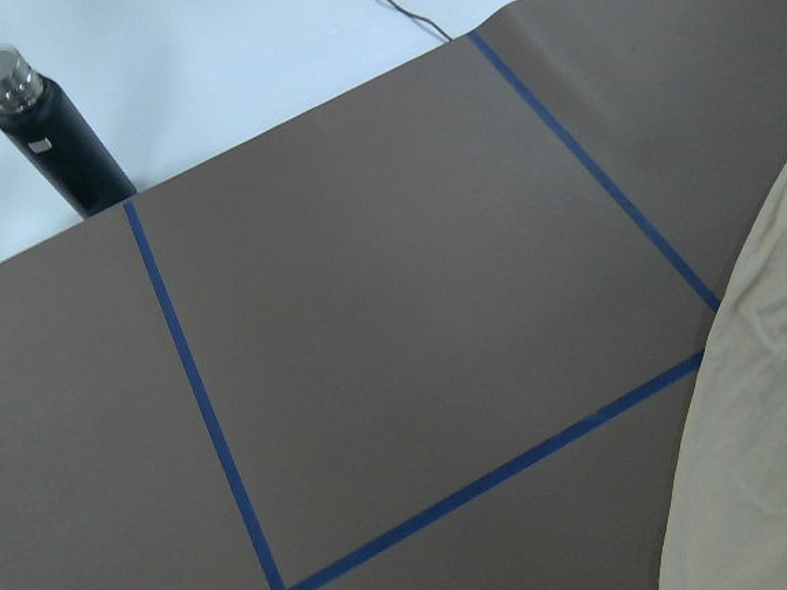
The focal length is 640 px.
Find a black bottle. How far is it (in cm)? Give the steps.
Pixel: (55, 138)
Endpoints: (22, 154), (76, 108)
Size in the image = sqrt((76 - 22)^2 + (154 - 108)^2) = 71 px
True size ≈ 6.9 cm
Depth = focal length * true size / size in the image = 640 * 6.9 / 71 = 62.2 cm
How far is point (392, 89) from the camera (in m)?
0.660
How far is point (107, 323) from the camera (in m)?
0.581
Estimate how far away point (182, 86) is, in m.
0.852
